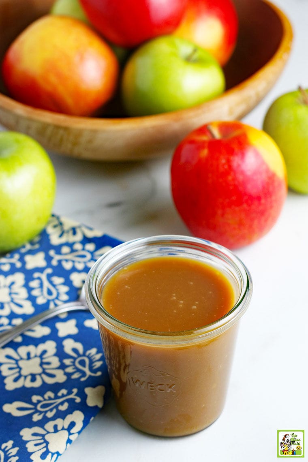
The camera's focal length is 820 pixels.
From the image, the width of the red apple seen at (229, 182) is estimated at 3 inches.
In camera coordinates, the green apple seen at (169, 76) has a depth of 24 inches.
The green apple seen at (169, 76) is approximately 3 inches in width.
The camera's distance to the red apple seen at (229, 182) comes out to 21 inches.
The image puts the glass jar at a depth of 16 inches.
